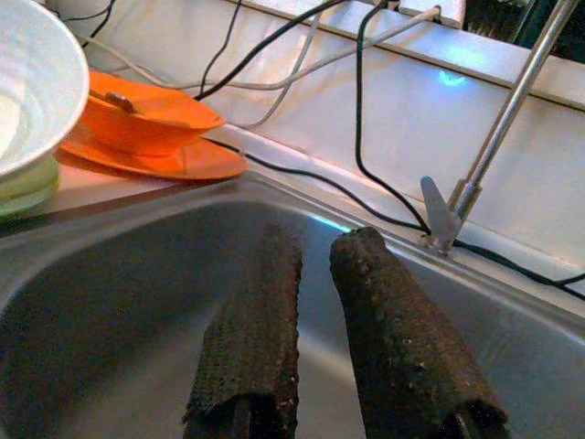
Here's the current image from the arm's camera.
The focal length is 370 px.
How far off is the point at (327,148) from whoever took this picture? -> That's 52.4 cm.
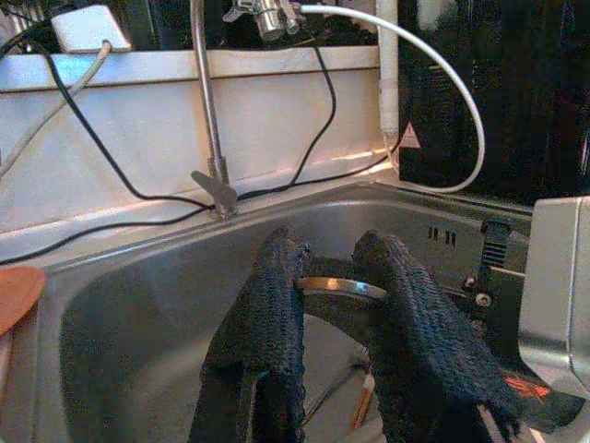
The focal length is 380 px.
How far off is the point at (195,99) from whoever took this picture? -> That's 55.9 cm.
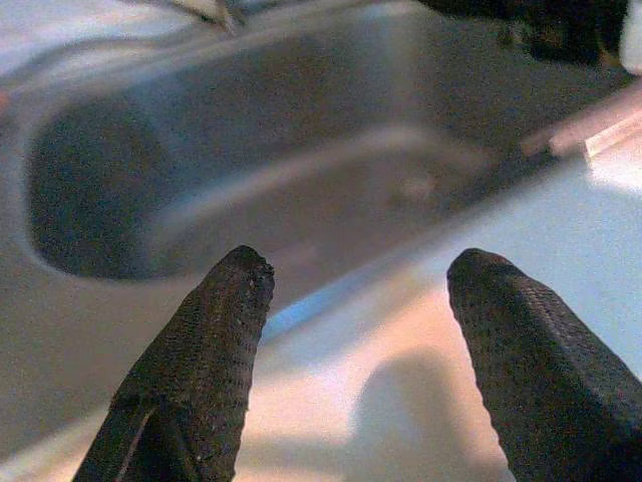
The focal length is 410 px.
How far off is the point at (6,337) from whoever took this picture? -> That's 15.3 cm.
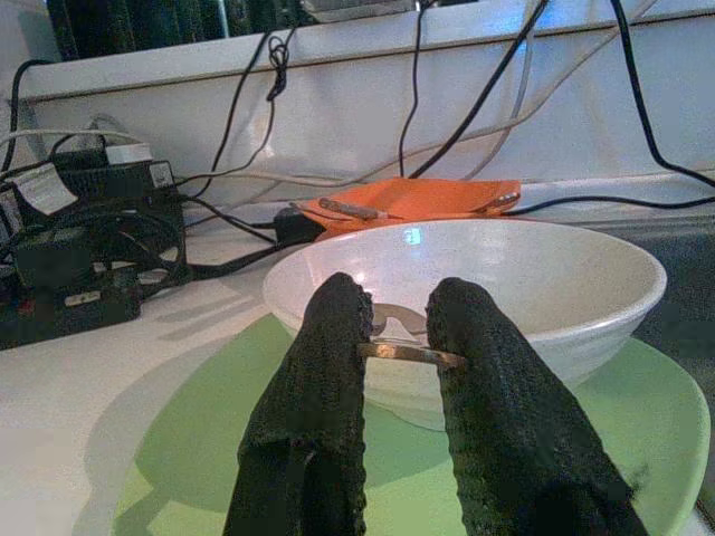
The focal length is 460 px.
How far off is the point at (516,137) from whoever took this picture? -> That's 53.3 cm.
